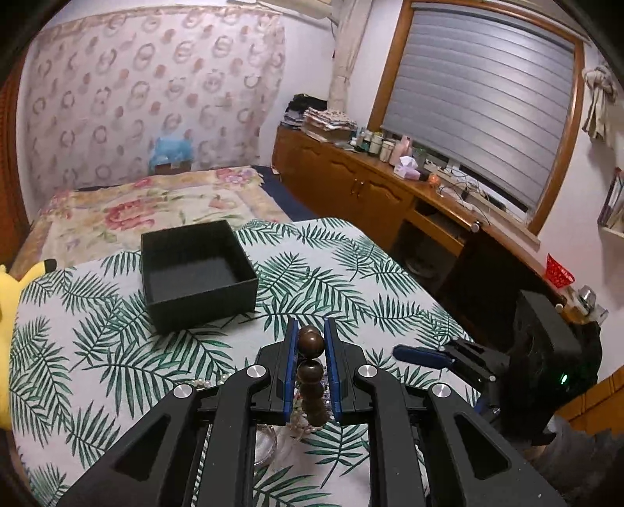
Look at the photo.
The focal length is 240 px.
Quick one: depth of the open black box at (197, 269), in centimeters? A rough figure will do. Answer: 32 centimeters
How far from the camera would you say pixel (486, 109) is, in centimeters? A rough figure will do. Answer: 100 centimeters
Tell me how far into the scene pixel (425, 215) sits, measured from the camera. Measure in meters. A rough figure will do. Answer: 1.22 meters
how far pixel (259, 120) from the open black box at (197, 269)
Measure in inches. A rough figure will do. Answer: 81 inches
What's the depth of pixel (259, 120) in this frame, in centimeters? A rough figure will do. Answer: 187 centimeters
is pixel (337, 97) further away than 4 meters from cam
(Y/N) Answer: N
